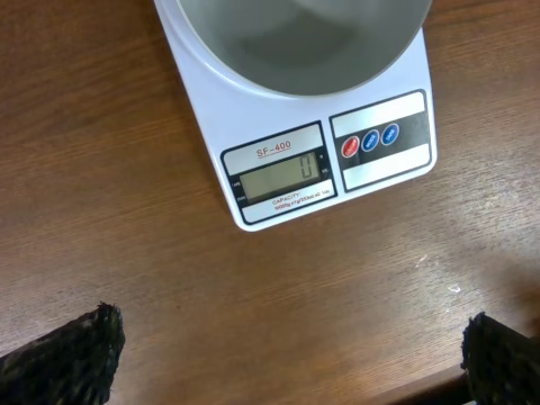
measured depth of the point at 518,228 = 29.8 centimeters
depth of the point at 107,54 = 23.3 centimeters
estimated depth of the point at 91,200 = 25.6 centimeters
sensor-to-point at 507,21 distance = 25.0 centimeters
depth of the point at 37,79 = 23.3 centimeters
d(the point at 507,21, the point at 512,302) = 24.1 centimeters
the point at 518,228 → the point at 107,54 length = 34.1 centimeters
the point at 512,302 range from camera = 32.0 centimeters
